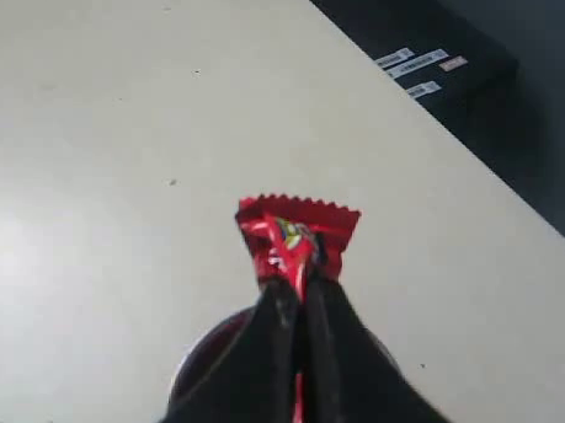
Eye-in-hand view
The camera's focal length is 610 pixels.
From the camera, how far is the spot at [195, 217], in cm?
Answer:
about 31.1 centimetres
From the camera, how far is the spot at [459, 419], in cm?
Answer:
about 24.0 centimetres
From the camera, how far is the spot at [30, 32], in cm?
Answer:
about 42.5 centimetres
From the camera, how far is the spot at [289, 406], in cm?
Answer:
about 7.7 centimetres
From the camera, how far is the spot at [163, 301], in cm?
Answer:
about 27.9 centimetres
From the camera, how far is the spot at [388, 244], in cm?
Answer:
about 29.6 centimetres
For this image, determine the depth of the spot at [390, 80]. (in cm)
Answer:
about 38.0 centimetres
